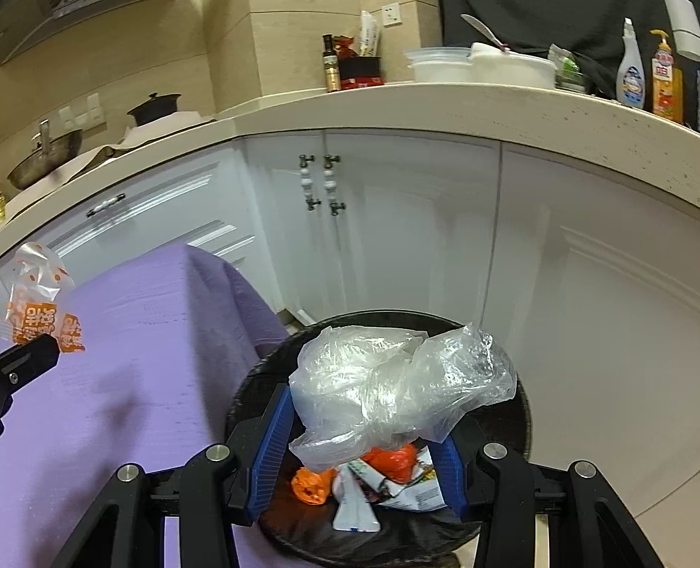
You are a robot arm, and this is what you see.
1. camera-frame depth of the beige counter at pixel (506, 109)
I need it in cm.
The beige counter at pixel (506, 109) sits about 25.1 cm away.
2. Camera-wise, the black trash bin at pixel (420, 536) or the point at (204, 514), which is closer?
The point at (204, 514), by the look of it.
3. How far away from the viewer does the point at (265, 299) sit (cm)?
109.2 cm from the camera.
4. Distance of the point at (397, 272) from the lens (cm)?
The point at (397, 272) sits about 55.8 cm away.
